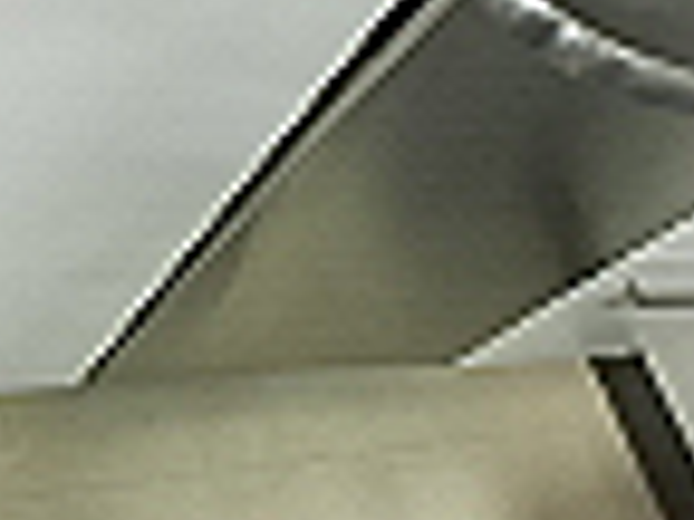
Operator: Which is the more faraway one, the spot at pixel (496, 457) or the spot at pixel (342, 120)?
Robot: The spot at pixel (496, 457)
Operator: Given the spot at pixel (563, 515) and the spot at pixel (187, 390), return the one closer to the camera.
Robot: The spot at pixel (187, 390)
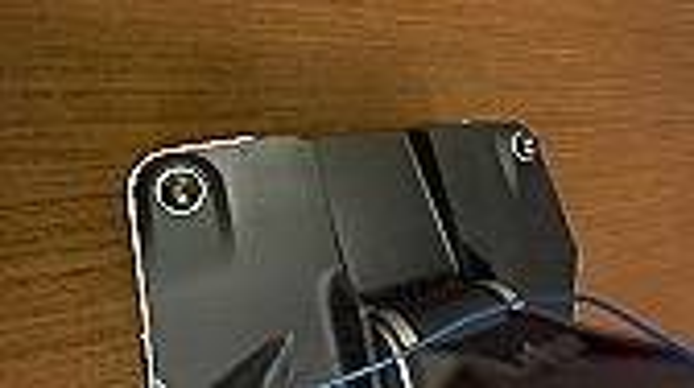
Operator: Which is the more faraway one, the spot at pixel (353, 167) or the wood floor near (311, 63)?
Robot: The wood floor near (311, 63)
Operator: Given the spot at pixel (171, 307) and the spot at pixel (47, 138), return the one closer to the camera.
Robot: The spot at pixel (171, 307)
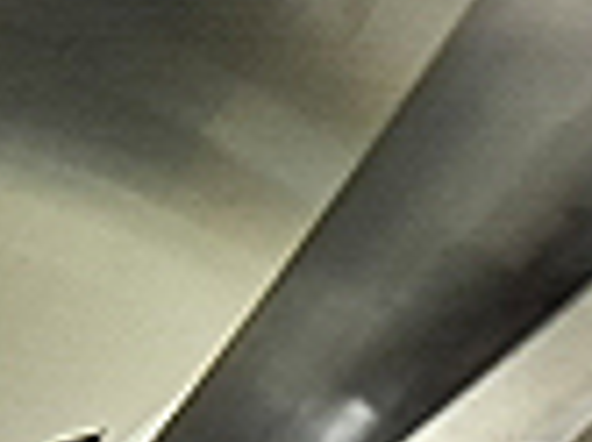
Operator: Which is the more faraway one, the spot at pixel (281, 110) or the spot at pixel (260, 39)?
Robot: The spot at pixel (281, 110)
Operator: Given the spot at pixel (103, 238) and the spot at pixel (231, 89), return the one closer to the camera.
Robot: The spot at pixel (231, 89)
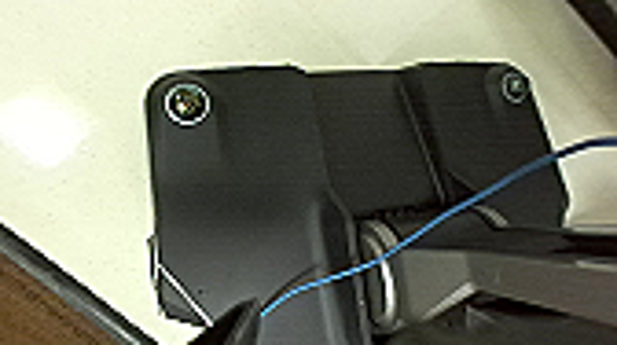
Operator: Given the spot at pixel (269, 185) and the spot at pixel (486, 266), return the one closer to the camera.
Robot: The spot at pixel (486, 266)
